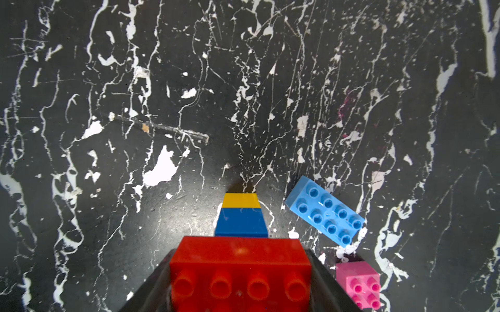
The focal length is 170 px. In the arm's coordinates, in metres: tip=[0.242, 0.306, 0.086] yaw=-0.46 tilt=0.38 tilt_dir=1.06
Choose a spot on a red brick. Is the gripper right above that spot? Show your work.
Red brick: pixel (237, 251)
Spot straight below the gripper: (244, 257)
Gap right in the image ≈ -0.004 m
Gap up in the image ≈ 0.009 m
Image right, in the arm's axes = (cos(yaw), sin(yaw)) = (cos(-0.46), sin(-0.46)) = (0.896, -0.444)
Image up, in the arm's axes = (-sin(yaw), cos(yaw)) = (0.444, 0.896)
Move = gap right * image right + gap up * image up = -0.004 * (0.896, -0.444) + 0.009 * (0.444, 0.896) = (0.000, 0.010) m
New position = tip + move = (0.242, 0.306) + (0.000, 0.010) = (0.242, 0.316) m
Distance to move = sqrt(0.000^2 + 0.010^2) = 0.010 m
Lined up (within 0.02 m)? 0.010 < 0.02, so yes
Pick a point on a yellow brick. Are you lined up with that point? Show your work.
Yellow brick: pixel (241, 199)
Spot straight below the gripper: (244, 257)
Gap right in the image ≈ -0.002 m
Gap up in the image ≈ 0.010 m
Image right, in the arm's axes = (cos(yaw), sin(yaw)) = (cos(-0.46), sin(-0.46)) = (0.896, -0.444)
Image up, in the arm's axes = (-sin(yaw), cos(yaw)) = (0.444, 0.896)
Move = gap right * image right + gap up * image up = -0.002 * (0.896, -0.444) + 0.010 * (0.444, 0.896) = (0.003, 0.010) m
New position = tip + move = (0.242, 0.306) + (0.003, 0.010) = (0.245, 0.316) m
Distance to move = sqrt(0.003^2 + 0.010^2) = 0.010 m
Lined up (within 0.02 m)? 0.010 < 0.02, so yes
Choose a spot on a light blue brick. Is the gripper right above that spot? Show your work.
Light blue brick: pixel (324, 211)
Spot straight below the gripper: (244, 257)
Gap right in the image ≈ 0.074 m
Gap up in the image ≈ 0.001 m
Image right, in the arm's axes = (cos(yaw), sin(yaw)) = (cos(-0.46), sin(-0.46)) = (0.896, -0.444)
Image up, in the arm's axes = (-sin(yaw), cos(yaw)) = (0.444, 0.896)
Move = gap right * image right + gap up * image up = 0.074 * (0.896, -0.444) + 0.001 * (0.444, 0.896) = (0.067, -0.032) m
New position = tip + move = (0.242, 0.306) + (0.067, -0.032) = (0.309, 0.274) m
Distance to move = sqrt(0.067^2 + (-0.032)^2) = 0.074 m
Lined up (within 0.02 m)? 0.074 >= 0.02, so no
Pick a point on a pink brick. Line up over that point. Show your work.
Pink brick: pixel (358, 284)
Spot straight below the gripper: (244, 257)
Gap right in the image ≈ 0.108 m
Gap up in the image ≈ -0.063 m
Image right, in the arm's axes = (cos(yaw), sin(yaw)) = (cos(-0.46), sin(-0.46)) = (0.896, -0.444)
Image up, in the arm's axes = (-sin(yaw), cos(yaw)) = (0.444, 0.896)
Move = gap right * image right + gap up * image up = 0.108 * (0.896, -0.444) + (-0.063) * (0.444, 0.896) = (0.069, -0.104) m
New position = tip + move = (0.242, 0.306) + (0.069, -0.104) = (0.311, 0.202) m
Distance to move = sqrt(0.069^2 + (-0.104)^2) = 0.125 m
Lined up before the move (within 0.02 m)? 0.125 >= 0.02, so no
